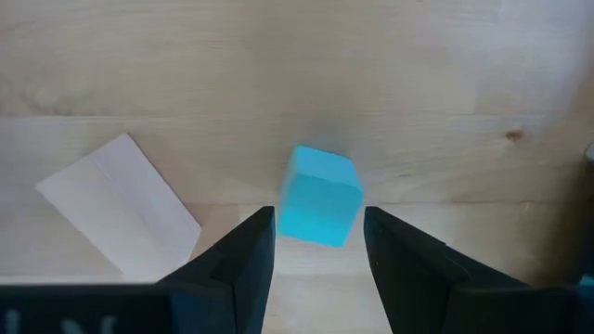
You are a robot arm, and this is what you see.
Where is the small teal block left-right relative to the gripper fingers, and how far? Left by 0.1 inches.
